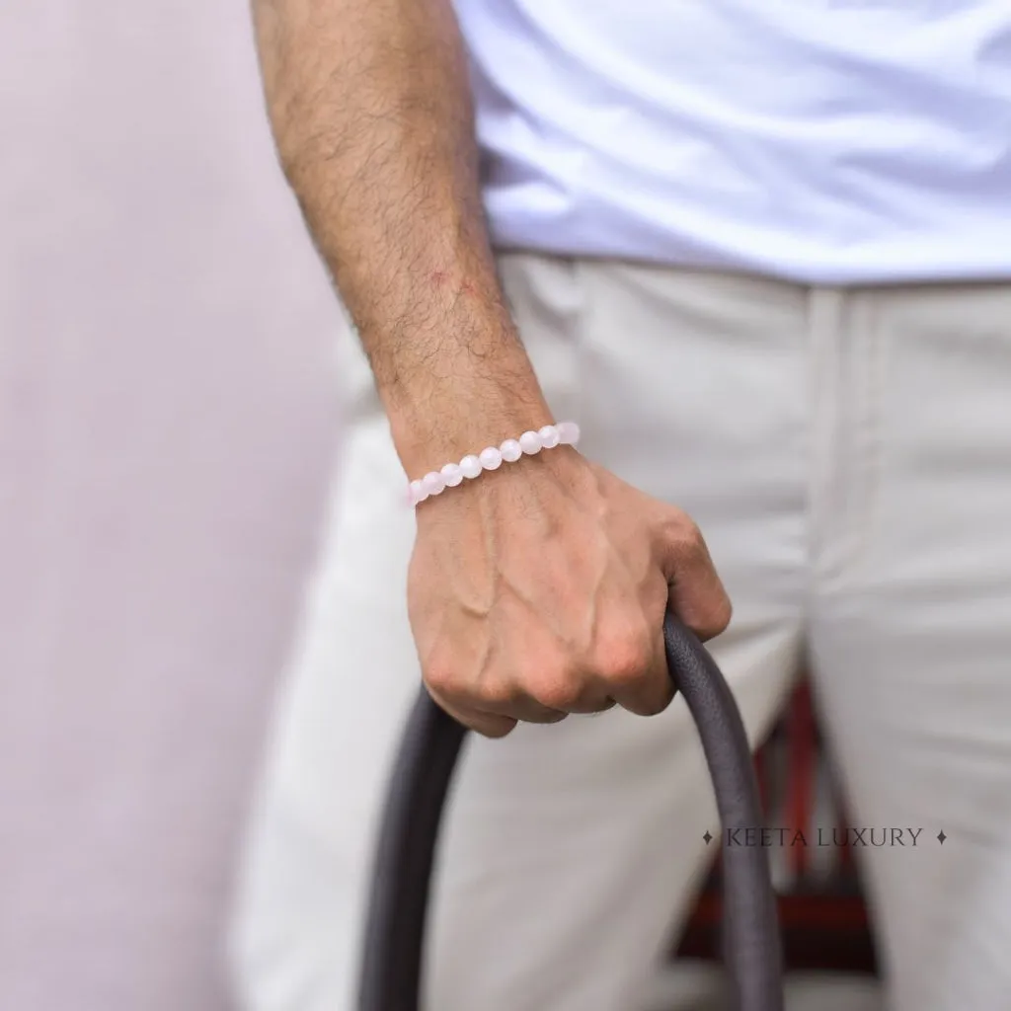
A ruler laid along the beaded bracelet would read about 2.7 inches.
Along the camera's viewing axis, the beaded bracelet is 26.4 inches out.
